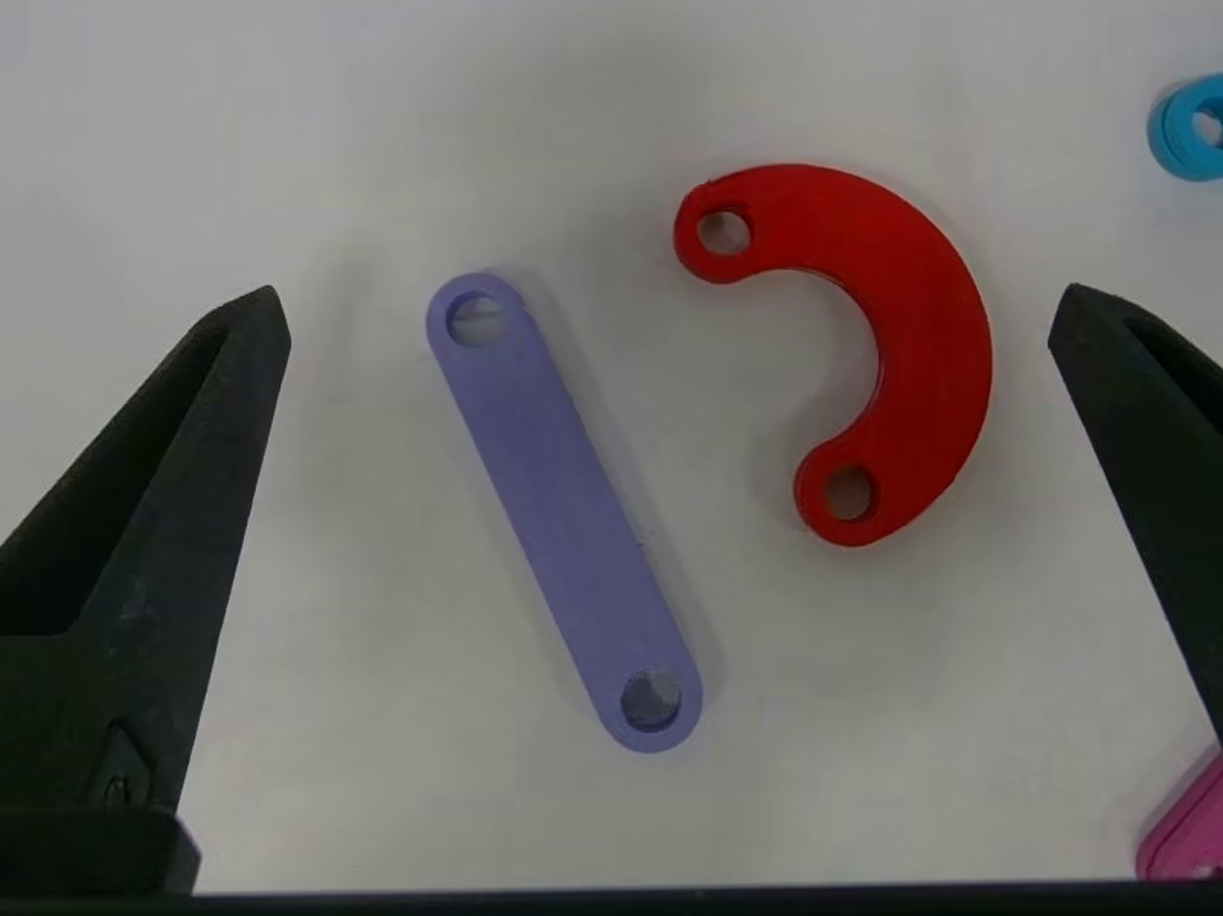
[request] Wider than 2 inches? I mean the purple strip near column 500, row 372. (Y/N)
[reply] N.
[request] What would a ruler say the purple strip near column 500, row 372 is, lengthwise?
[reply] Looks like 3.5 inches.
